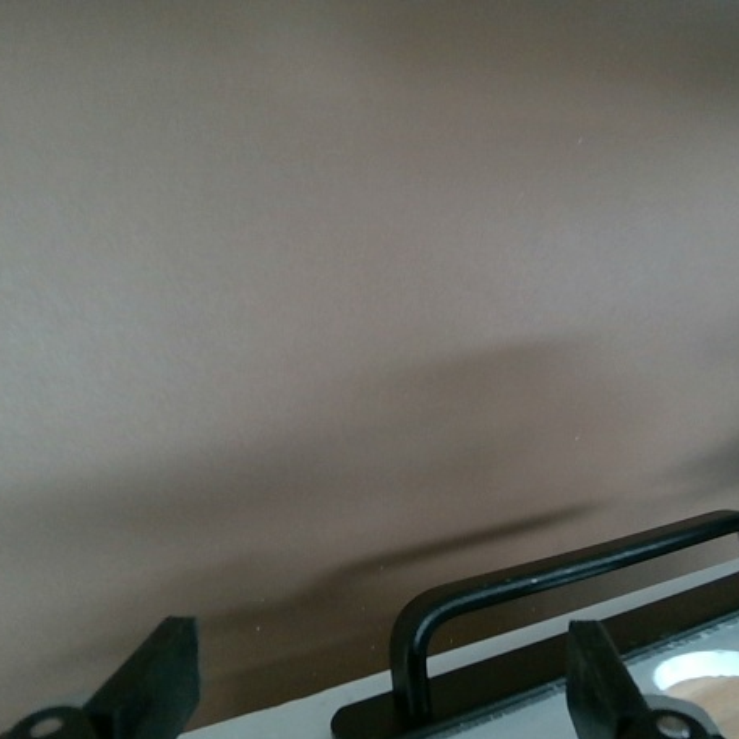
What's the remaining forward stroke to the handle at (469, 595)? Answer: 5.3 cm.
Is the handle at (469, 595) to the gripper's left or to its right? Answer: Right.
